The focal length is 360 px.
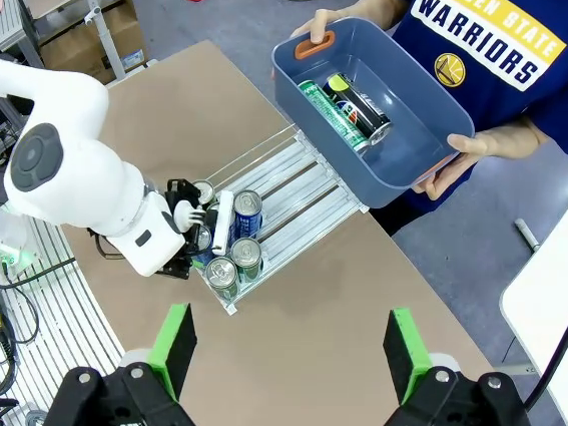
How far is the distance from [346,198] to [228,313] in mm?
353

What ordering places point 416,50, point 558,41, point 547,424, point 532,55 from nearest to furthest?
point 558,41, point 532,55, point 416,50, point 547,424

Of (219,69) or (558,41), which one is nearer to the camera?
(558,41)

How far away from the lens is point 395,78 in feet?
1.808

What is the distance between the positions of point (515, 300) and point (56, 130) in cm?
94.7

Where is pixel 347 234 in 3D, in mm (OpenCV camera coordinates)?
(135, 45, 766)

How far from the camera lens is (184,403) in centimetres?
61.2

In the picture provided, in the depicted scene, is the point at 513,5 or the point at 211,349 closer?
the point at 513,5

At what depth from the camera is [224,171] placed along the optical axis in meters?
0.805

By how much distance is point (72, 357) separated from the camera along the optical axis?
2.407 ft

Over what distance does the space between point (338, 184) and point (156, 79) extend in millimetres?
566

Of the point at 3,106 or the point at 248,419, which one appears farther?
the point at 3,106

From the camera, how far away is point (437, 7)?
50.2cm

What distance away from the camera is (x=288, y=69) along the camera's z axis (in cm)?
54.8

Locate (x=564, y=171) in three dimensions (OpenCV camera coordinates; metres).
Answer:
(2.016, -0.298, 2.024)

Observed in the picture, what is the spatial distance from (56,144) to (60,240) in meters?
0.708

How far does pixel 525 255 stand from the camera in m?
1.768

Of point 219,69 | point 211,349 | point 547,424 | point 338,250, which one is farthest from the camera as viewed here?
point 547,424

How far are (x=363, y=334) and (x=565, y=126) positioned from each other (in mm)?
553

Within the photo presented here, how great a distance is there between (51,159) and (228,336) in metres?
0.507

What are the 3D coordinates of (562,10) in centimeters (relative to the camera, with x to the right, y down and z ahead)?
(40.2, -29.3, 34.5)

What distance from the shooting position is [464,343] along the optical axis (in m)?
0.687

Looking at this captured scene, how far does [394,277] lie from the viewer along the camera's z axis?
73.6cm
